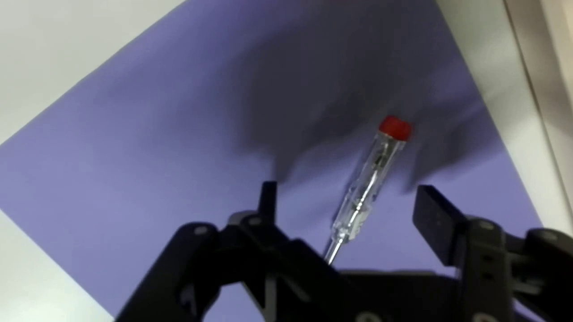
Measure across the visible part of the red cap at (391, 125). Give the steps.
Actual size ≈ 1.6 cm
Edge pixels: (382, 121), (409, 135)
Size in the image = √((409 - 382)² + (135 - 121)²) = 30 px
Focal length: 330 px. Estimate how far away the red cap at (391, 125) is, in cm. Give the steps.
Depth = focal length · actual size / size in the image = 330 · 1.6 / 30 = 17.6 cm
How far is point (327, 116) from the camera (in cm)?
17.4
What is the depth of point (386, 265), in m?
0.20
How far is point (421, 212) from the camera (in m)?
0.16
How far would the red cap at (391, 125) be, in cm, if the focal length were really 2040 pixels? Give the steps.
Depth = focal length · actual size / size in the image = 2040 · 1.6 / 30 = 108.8 cm
